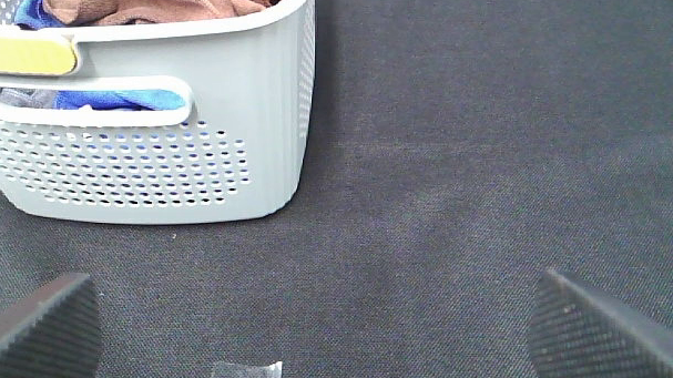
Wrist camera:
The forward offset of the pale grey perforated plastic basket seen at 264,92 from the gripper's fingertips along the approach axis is 21 cm.
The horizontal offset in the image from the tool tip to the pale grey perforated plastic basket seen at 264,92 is 3 cm to the left.
